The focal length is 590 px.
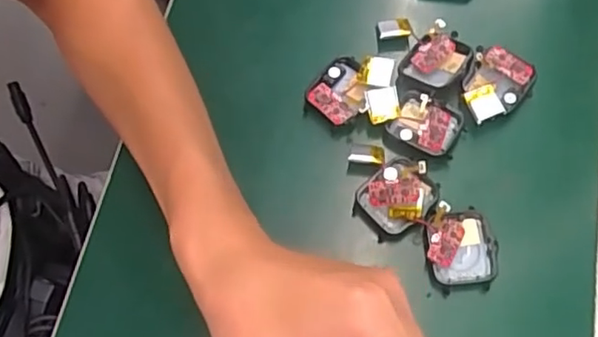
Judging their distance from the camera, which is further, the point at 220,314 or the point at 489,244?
the point at 489,244

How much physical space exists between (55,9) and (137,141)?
10.0 centimetres

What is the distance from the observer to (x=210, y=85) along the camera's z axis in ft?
1.262

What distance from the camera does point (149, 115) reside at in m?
0.326

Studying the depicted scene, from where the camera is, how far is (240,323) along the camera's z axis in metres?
0.258

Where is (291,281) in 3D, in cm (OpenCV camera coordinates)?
(-0.3, 4.9, 25.6)

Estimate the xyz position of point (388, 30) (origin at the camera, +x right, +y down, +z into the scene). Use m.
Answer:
(0.059, -0.092, 0.390)

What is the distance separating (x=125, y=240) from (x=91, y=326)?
0.175 ft

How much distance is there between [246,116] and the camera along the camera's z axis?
1.250 ft

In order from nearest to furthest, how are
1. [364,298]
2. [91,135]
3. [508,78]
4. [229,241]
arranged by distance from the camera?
[364,298], [229,241], [508,78], [91,135]

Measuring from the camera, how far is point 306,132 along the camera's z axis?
381 millimetres

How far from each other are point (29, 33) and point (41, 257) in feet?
2.871

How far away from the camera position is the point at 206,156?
0.311 metres

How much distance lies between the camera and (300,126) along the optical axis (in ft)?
1.250

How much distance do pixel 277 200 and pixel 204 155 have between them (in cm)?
7.2

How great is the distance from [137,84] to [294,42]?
115mm

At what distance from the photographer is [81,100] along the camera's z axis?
1.301 m

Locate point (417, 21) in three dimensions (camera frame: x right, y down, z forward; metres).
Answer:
(0.082, -0.102, 0.404)

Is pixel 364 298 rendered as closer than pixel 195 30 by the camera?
Yes

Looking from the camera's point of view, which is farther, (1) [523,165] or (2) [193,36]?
(2) [193,36]

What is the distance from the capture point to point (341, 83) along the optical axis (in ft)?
1.245

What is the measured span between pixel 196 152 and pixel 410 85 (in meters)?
0.146

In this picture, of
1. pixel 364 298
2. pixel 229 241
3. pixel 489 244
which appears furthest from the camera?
pixel 489 244
